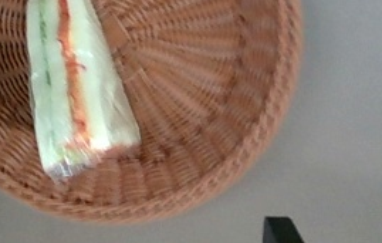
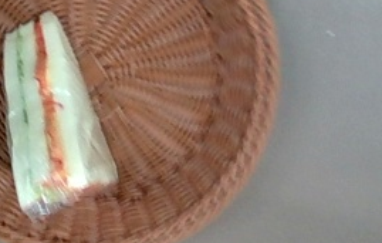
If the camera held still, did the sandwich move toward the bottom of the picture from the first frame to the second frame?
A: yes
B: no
A
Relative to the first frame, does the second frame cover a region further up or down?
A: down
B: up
B
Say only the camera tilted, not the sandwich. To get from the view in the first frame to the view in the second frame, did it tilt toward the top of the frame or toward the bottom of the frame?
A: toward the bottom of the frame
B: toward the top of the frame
B
